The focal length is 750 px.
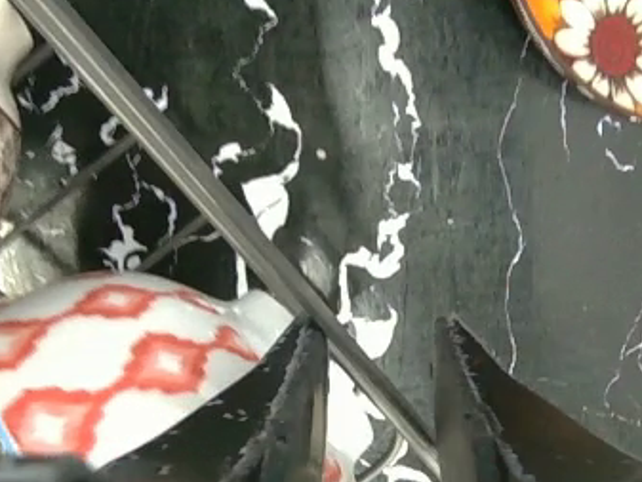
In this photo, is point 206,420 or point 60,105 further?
point 60,105

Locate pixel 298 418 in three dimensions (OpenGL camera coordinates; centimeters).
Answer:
(-0.3, -2.3, -9.7)

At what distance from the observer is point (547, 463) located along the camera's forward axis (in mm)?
75

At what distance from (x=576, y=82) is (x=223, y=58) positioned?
0.348ft

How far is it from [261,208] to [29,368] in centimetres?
11.0

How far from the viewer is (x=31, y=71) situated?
216 millimetres

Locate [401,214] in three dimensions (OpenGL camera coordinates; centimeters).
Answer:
(2.7, 0.9, -24.8)

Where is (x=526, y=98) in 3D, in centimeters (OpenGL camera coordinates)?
(6.8, 4.7, -24.0)

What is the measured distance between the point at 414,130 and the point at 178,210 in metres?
0.079

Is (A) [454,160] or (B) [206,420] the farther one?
(A) [454,160]

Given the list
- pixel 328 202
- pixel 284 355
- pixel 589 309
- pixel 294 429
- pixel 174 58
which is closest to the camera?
pixel 294 429

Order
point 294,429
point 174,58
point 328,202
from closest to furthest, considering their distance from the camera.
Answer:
1. point 294,429
2. point 174,58
3. point 328,202

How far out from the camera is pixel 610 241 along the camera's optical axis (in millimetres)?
262

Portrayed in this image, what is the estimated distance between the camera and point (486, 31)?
0.231 meters

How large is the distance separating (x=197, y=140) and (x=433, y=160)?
75mm

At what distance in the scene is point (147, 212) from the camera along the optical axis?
0.777 ft

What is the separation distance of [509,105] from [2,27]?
6.05 inches

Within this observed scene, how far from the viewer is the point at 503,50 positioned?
23.4 centimetres

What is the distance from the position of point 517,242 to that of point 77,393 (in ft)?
0.544

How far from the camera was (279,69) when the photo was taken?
0.745ft

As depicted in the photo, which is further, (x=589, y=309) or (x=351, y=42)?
(x=589, y=309)

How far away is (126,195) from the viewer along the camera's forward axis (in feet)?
0.768

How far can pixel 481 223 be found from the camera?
0.830ft
